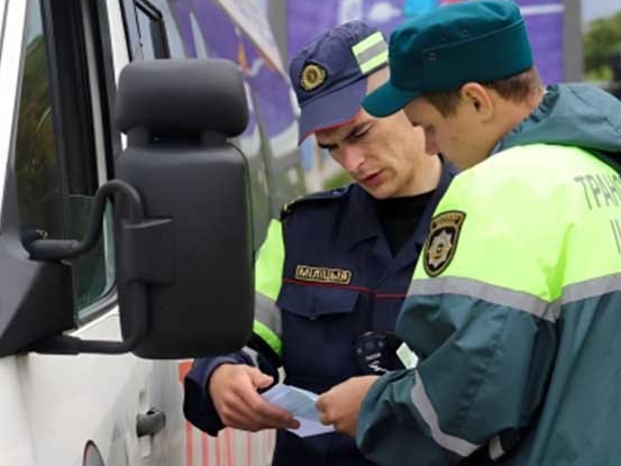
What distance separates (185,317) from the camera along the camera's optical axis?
2.28 metres

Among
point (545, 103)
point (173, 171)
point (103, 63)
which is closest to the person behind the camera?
point (173, 171)

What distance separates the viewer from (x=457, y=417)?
2593mm

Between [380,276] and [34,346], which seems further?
[380,276]

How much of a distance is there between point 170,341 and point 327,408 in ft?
2.61

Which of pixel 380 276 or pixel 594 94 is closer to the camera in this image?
pixel 594 94

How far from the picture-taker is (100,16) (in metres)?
3.49

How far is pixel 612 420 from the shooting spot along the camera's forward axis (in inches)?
103

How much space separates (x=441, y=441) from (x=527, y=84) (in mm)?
663

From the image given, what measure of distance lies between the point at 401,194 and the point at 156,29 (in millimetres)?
837

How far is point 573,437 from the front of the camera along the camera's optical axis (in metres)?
2.61

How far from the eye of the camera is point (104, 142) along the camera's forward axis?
343cm

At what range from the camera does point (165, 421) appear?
352 centimetres

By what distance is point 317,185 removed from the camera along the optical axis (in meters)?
24.5

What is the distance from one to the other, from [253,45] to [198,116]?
485cm

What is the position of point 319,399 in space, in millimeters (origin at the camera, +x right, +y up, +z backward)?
(17, -308, -3068)

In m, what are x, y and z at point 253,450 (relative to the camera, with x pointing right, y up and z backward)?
(-0.18, -0.68, -5.20)

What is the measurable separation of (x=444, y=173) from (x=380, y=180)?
0.18 meters

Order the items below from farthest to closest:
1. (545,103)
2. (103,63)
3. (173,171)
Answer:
(103,63) > (545,103) > (173,171)

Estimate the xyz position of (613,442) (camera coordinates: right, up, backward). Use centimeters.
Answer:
(48, -33, -262)

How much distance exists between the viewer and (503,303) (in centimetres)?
255

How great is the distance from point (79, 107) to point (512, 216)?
1.10 m

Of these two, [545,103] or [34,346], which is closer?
[34,346]
